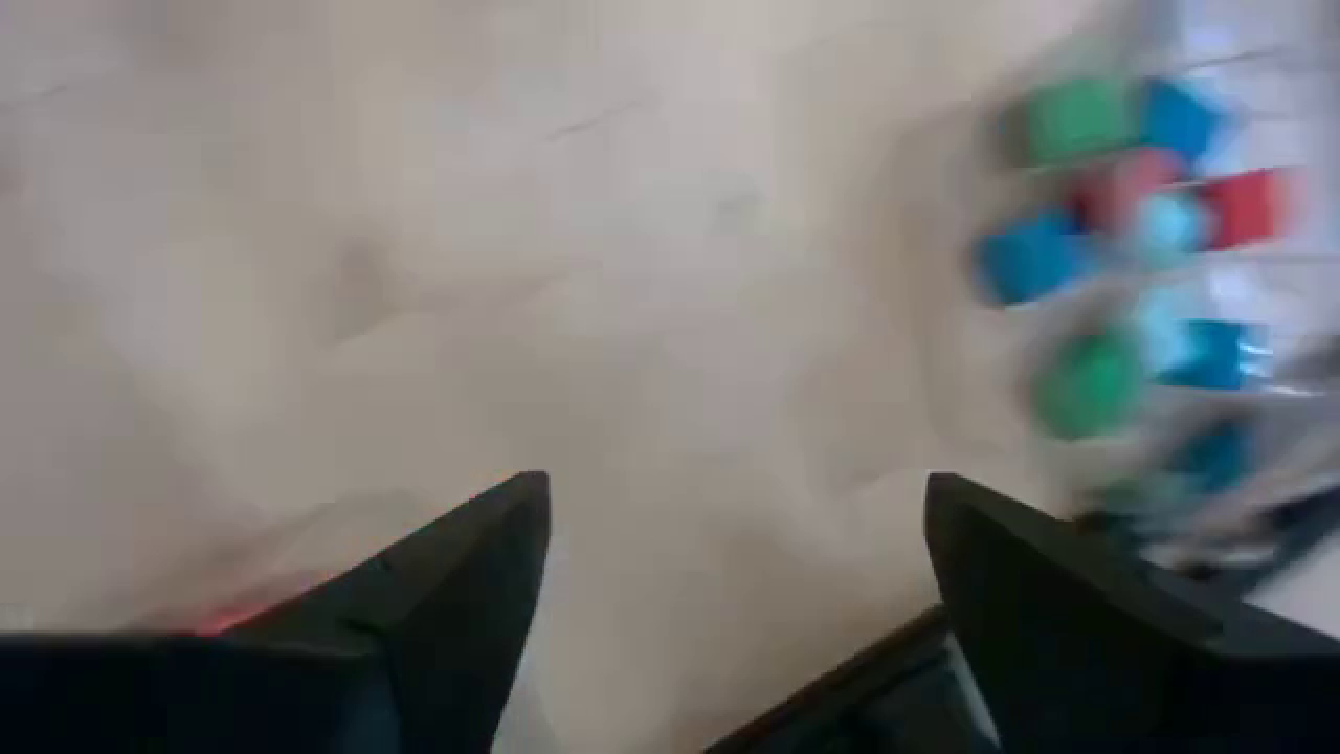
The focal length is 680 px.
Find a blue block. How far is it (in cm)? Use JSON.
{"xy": [1035, 260], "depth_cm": 26.8}
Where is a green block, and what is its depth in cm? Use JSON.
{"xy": [1081, 126], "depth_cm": 25.9}
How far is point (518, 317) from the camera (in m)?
0.24
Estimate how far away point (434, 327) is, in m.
0.23
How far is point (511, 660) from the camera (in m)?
0.09
